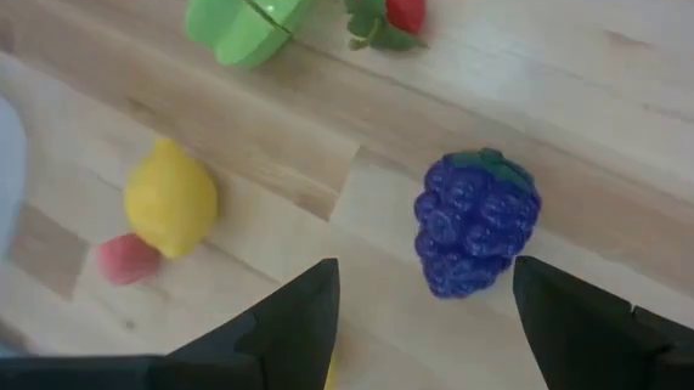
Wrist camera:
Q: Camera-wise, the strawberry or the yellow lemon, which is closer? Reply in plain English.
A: Looks like the strawberry.
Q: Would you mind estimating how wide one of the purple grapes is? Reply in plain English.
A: About 4.4 cm, judging by the image.
